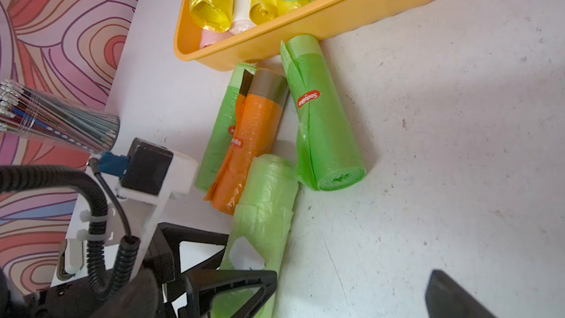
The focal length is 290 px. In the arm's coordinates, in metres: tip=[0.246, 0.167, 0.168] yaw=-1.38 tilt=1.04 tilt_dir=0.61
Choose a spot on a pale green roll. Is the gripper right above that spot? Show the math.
Pale green roll: at (262, 218)
Spot straight below the gripper: (416, 278)
Gap right in the picture ≈ -0.114 m
Gap up in the picture ≈ 0.044 m
Picture right, in the arm's axes = (cos(yaw), sin(yaw)) = (cos(-1.38), sin(-1.38)) = (0.190, -0.982)
Picture up, in the arm's axes = (-sin(yaw), cos(yaw)) = (0.982, 0.190)
Move = gap right * picture right + gap up * picture up = -0.114 * (0.190, -0.982) + 0.044 * (0.982, 0.190) = (0.022, 0.120) m
Goal = tip + move = (0.246, 0.167) + (0.022, 0.120) = (0.268, 0.287) m
Distance to move = sqrt(0.022^2 + 0.120^2) = 0.122 m
Lined up (within 0.02 m)? 0.122 >= 0.02, so no
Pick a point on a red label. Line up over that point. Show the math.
Red label: at (311, 95)
Spot straight below the gripper: (416, 278)
Gap right in the picture ≈ -0.057 m
Gap up in the picture ≈ 0.142 m
Picture right, in the arm's axes = (cos(yaw), sin(yaw)) = (cos(-1.38), sin(-1.38)) = (0.190, -0.982)
Picture up, in the arm's axes = (-sin(yaw), cos(yaw)) = (0.982, 0.190)
Move = gap right * picture right + gap up * picture up = -0.057 * (0.190, -0.982) + 0.142 * (0.982, 0.190) = (0.129, 0.083) m
Goal = tip + move = (0.246, 0.167) + (0.129, 0.083) = (0.375, 0.250) m
Distance to move = sqrt(0.129^2 + 0.083^2) = 0.153 m
Lined up before moving (within 0.02 m)? 0.153 >= 0.02, so no
